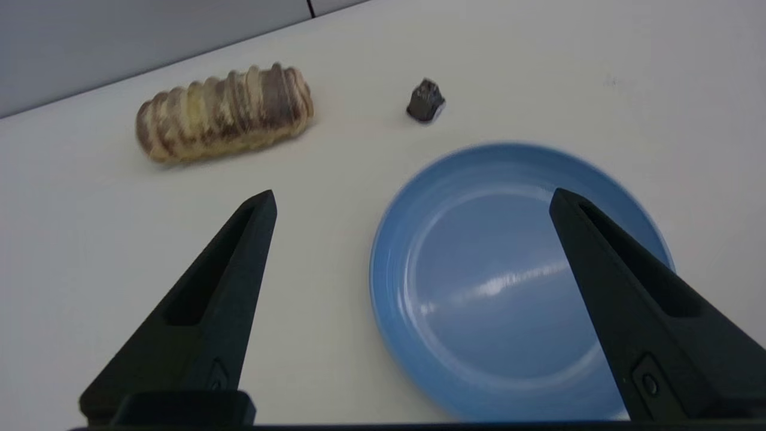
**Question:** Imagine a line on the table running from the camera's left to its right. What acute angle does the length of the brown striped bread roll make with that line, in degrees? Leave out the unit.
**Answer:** 13

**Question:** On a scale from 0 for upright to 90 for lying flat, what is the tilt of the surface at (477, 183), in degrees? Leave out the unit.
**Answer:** 65

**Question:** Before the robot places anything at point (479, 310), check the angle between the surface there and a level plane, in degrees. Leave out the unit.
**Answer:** 2

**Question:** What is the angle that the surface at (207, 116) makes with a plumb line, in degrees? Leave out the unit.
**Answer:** 69

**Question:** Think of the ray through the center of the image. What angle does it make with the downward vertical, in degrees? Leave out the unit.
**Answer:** 24

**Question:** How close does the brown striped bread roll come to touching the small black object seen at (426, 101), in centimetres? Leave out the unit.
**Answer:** 8.3

